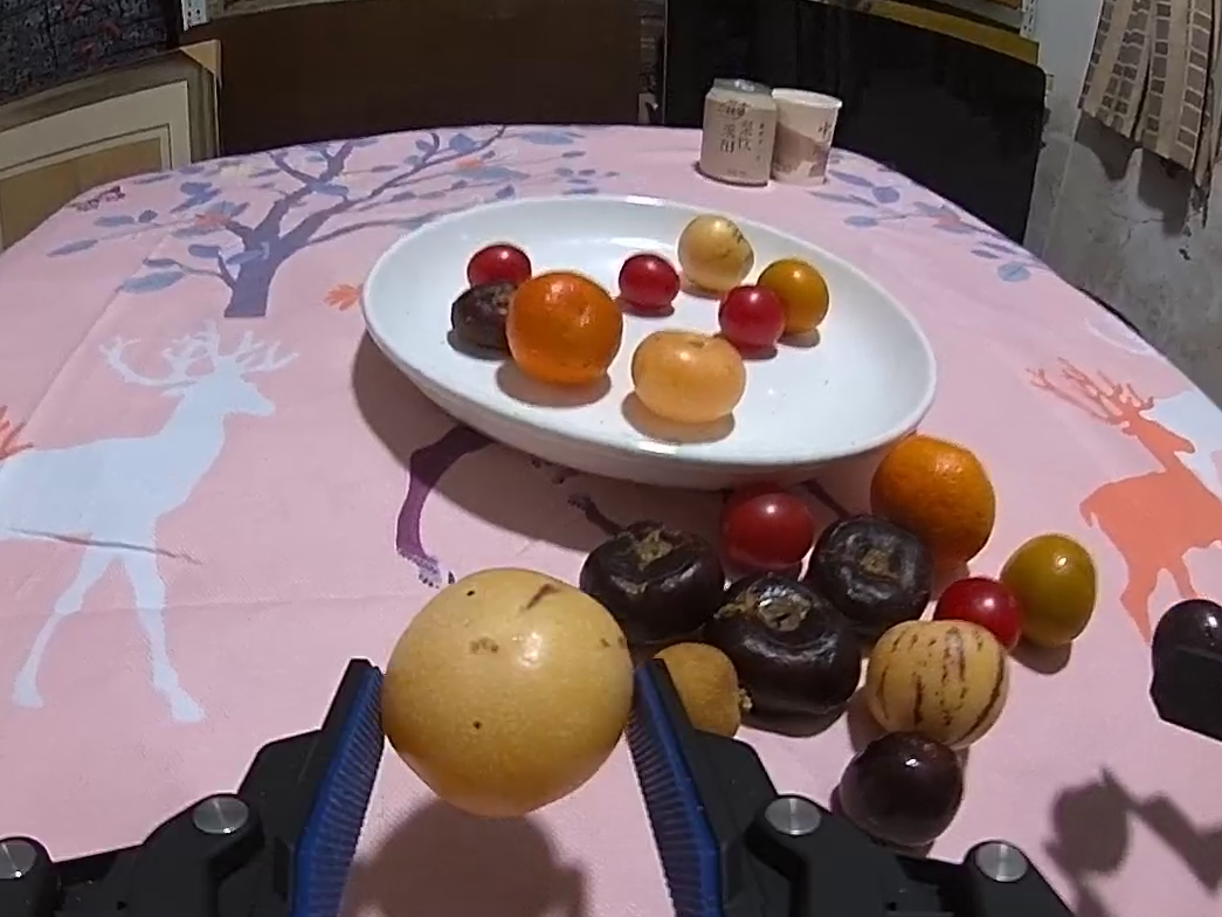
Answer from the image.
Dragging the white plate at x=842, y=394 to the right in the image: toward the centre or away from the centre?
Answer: away from the centre
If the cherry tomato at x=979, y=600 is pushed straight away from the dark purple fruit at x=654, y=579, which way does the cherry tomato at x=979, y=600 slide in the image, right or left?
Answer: right
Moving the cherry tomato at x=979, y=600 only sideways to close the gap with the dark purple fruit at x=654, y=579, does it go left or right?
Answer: left
